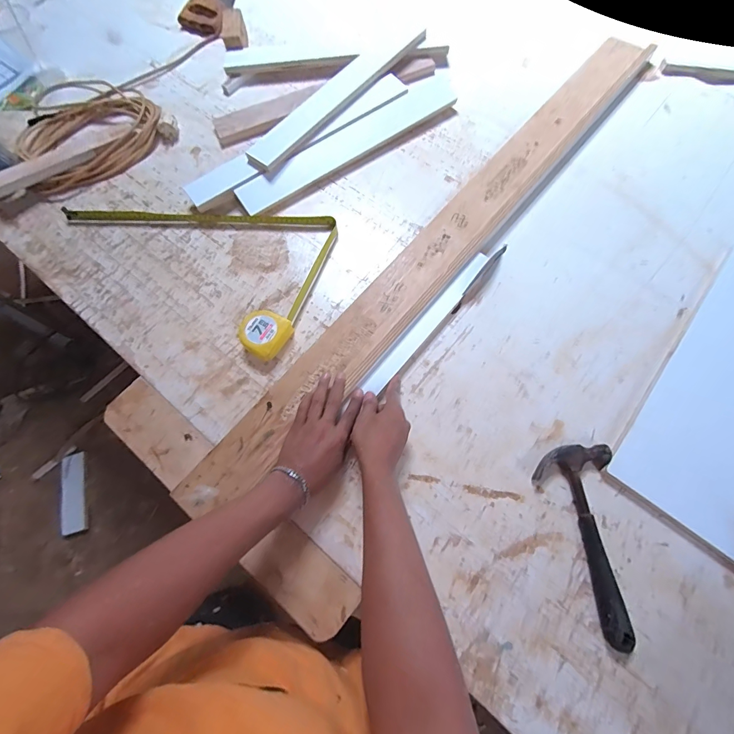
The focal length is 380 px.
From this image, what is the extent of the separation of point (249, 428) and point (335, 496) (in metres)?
0.166

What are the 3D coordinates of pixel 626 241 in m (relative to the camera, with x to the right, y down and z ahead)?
(0.463, -0.223, 0.677)

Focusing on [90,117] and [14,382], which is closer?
[90,117]

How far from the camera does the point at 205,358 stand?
0.648 metres

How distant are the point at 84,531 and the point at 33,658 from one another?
1.301 m

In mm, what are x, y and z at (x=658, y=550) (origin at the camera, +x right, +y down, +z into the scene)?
(397, 251, 515)

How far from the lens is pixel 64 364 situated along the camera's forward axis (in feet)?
4.880

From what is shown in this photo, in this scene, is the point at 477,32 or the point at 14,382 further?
the point at 14,382

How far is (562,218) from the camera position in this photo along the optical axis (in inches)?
27.55

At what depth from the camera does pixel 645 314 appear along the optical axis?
63.6 cm

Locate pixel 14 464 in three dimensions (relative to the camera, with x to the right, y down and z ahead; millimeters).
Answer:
(-1305, 361, 1433)

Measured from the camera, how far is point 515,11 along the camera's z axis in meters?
0.945

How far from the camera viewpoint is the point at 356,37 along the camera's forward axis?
0.949 metres

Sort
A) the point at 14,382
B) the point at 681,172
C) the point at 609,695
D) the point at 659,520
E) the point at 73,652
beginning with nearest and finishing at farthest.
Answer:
the point at 73,652, the point at 609,695, the point at 659,520, the point at 681,172, the point at 14,382

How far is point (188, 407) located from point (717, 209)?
1.008 m

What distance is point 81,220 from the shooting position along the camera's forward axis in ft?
2.466

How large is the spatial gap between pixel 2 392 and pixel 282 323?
1.458 metres

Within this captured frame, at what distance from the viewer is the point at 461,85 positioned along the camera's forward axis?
2.735 ft

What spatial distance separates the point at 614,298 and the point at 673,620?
473 millimetres

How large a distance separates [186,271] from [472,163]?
590 mm

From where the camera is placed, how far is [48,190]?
772 mm

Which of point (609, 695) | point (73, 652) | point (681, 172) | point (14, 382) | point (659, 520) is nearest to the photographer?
point (73, 652)

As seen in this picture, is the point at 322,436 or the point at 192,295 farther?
the point at 192,295
